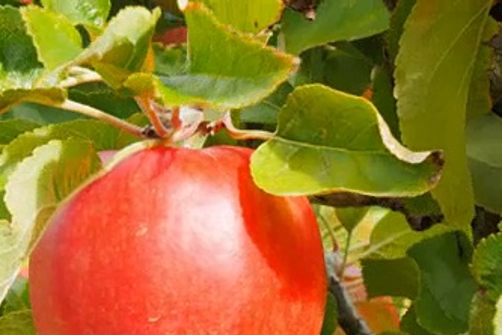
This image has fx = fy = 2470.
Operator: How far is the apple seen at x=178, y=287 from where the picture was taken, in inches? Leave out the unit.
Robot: 25.0
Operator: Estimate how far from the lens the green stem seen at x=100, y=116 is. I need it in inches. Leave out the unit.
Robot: 26.7
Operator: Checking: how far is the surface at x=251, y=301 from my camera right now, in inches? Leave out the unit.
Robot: 25.2
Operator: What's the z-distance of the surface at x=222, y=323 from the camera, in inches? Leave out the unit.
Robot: 25.1
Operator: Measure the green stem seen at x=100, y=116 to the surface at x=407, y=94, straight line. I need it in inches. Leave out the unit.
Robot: 3.4
